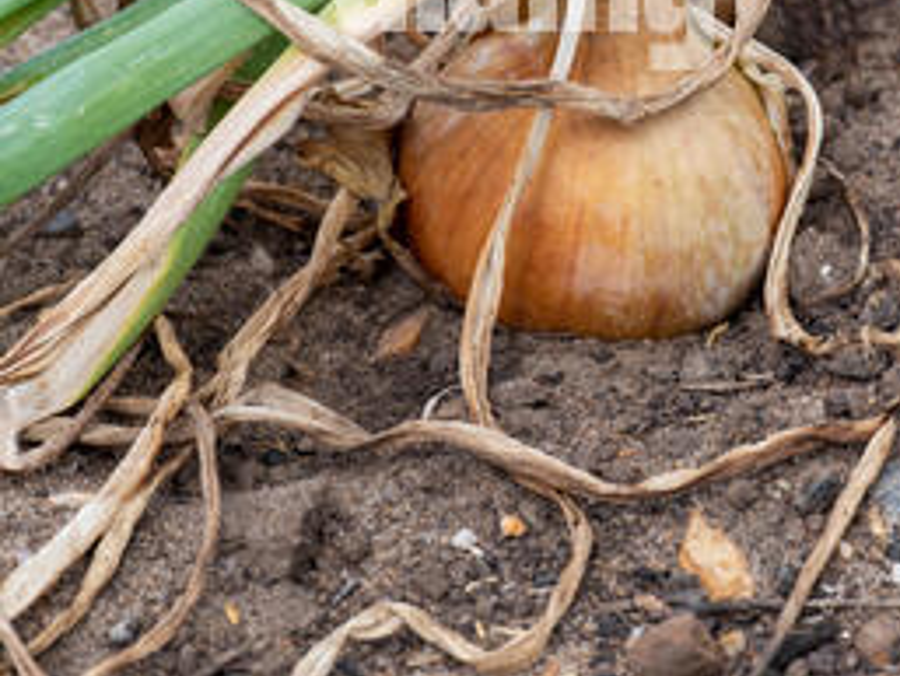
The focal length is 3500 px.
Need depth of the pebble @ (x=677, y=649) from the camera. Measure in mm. 657
